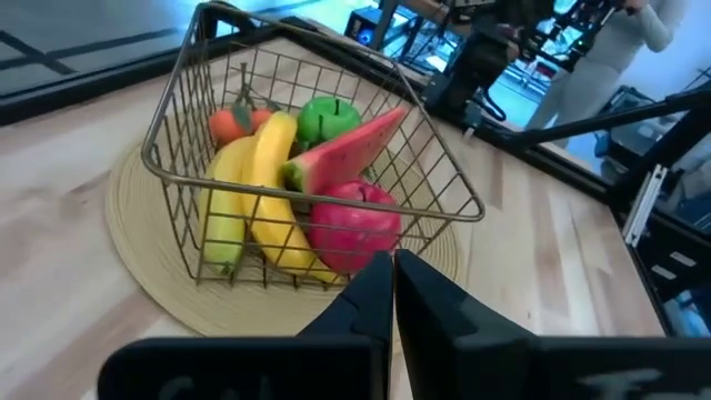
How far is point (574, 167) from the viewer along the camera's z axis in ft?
2.393

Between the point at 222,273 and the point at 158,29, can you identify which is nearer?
the point at 222,273

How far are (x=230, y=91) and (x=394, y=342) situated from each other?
1.265 ft

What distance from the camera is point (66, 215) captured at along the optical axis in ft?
0.892

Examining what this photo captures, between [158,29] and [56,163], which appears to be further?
[158,29]

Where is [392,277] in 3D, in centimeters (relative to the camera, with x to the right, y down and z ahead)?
(0.8, 1.8, 8.7)

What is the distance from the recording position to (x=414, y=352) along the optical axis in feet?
0.267

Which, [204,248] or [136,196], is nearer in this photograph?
[204,248]

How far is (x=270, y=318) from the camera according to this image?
270mm

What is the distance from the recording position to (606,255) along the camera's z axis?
1.773 ft

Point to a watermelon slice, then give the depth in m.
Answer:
(346, 150), 0.318 m

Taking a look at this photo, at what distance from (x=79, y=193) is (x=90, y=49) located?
92.44 inches

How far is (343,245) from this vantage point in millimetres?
283

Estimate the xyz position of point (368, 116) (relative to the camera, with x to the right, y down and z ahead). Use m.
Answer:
(0.015, -0.143, 0.585)

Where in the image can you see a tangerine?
[231, 120]

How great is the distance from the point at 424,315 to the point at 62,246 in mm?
289

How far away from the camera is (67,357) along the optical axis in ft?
0.684

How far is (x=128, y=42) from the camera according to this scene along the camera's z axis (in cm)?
222.3

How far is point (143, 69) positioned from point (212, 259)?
299mm
